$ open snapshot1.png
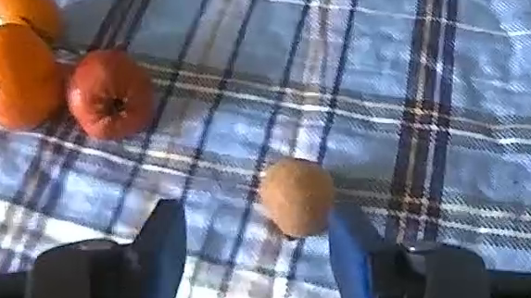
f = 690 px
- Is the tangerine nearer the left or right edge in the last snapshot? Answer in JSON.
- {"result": "left"}
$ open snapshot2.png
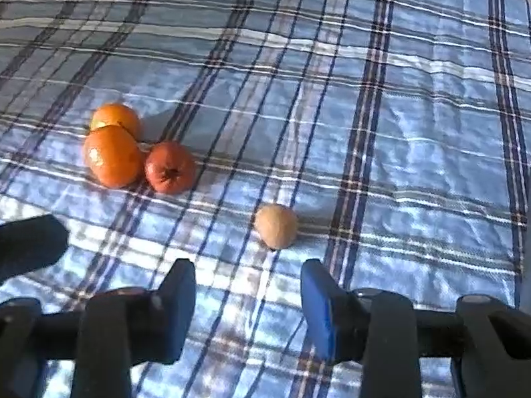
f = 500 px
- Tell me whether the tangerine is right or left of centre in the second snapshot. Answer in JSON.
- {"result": "left"}
